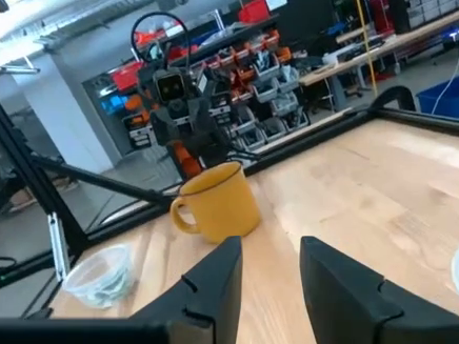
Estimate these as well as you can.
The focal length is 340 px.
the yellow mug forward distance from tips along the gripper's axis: 35.3 centimetres
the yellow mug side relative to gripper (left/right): Left
